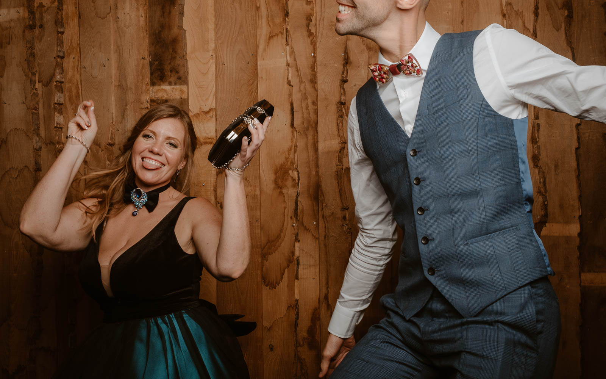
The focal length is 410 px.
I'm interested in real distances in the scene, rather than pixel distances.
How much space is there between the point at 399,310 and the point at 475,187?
43 centimetres

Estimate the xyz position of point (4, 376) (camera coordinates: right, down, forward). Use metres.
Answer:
(-1.47, 0.92, 2.03)

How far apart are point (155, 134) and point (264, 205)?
0.58 meters

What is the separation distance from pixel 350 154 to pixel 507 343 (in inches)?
29.3

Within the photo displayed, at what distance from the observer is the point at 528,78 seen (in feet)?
3.29

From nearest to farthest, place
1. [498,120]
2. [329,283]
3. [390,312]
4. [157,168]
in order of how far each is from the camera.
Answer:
1. [498,120]
2. [390,312]
3. [157,168]
4. [329,283]

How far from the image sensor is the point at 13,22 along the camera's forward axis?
209 cm

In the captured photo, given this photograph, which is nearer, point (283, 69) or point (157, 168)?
point (157, 168)

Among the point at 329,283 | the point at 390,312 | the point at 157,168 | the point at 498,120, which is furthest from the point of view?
the point at 329,283

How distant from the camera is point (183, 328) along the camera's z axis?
1352mm

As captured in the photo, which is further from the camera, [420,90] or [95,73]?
[95,73]

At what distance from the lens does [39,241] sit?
1.45 meters

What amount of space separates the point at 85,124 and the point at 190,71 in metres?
0.64

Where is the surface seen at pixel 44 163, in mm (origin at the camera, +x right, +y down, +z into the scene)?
(-1299, -128, 2074)

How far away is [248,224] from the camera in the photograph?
53.0 inches

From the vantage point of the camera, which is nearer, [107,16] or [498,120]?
[498,120]

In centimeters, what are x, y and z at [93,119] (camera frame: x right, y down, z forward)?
(-76, -25, 150)

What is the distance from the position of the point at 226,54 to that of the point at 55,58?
2.91 ft

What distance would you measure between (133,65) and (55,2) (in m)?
0.53

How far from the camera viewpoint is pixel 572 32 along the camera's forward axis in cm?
172

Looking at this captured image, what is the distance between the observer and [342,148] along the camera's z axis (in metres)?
1.86

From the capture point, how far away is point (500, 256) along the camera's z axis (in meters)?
0.99

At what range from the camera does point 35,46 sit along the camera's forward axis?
2084 mm
